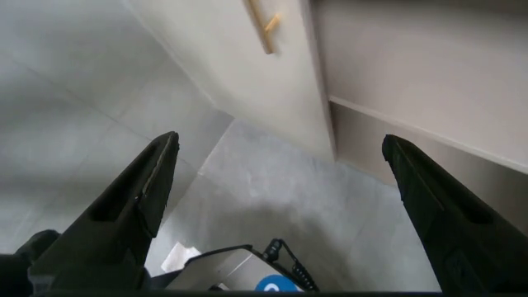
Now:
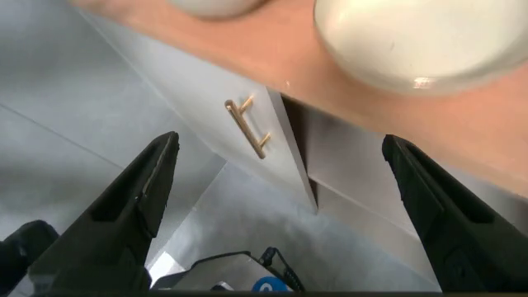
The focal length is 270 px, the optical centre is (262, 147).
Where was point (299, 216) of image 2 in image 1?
[314, 173]
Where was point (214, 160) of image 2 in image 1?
[221, 116]
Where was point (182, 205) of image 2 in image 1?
[188, 170]
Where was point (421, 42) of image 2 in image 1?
out of view
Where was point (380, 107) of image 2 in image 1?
out of view
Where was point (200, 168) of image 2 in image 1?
[205, 127]
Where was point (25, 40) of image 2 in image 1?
out of view
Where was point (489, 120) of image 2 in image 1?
out of view
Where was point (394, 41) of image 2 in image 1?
out of view
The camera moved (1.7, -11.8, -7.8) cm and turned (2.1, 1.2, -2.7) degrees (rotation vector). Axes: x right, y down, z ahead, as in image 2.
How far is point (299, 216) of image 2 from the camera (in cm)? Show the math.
Match in image 1: (314, 173)
Lens distortion: small
With the camera's turn undone = (314, 173) rotated by (-2.1, -1.2, 2.7) degrees = (307, 185)
Parallax in y = 185 - 216 = -31 px
Pixels from centre = 185 - 147 = 38 px
Depth = (focal length * move down - pixels from centre * move ahead) / parallax = (270 * (-11.8) - 38 * (-7.8)) / (-31) = (-3186 - (-296.4)) / (-31) = -2889.6 / (-31) = 93.2 cm
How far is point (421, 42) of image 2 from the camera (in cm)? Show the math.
Match in image 1: out of view, so can't triangulate
Depth by eye ~ 18.9 cm
